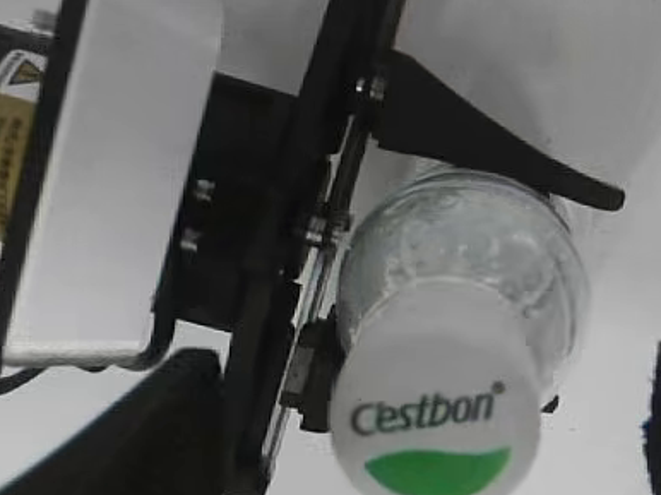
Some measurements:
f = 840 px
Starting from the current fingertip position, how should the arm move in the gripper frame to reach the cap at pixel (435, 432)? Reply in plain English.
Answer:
Should be 1 millimeter to the left, 3 millimeters down and 1 millimeter back.
